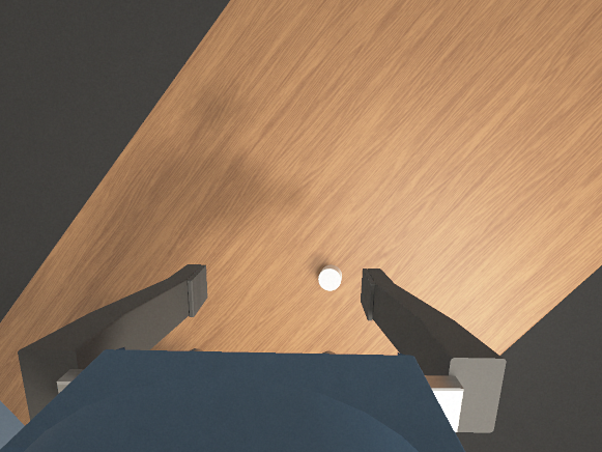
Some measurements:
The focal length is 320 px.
Estimate depth: the cylinder at x=330, y=278. Measure in m. Answer: 0.447 m
Is the distance from the camera to the point at x=124, y=251 greater than the distance to the point at x=505, y=36? Answer: Yes
Is it the point at x=138, y=28 or the point at x=462, y=52 that's farther from the camera? Answer: The point at x=138, y=28
Looking at this photo, would you say the point at x=99, y=177 is nearer to the camera than the point at x=164, y=251? Answer: No
From the camera, how far is the point at x=173, y=154? Measure in m. Answer: 0.507 m
Distance between the point at x=505, y=36 and the cylinder at x=330, y=278 please
Measure in m. Answer: 0.385 m
In three-dimensional space, how far apart are the point at x=164, y=251 and the point at x=173, y=154? Measure in m. Answer: 0.152 m
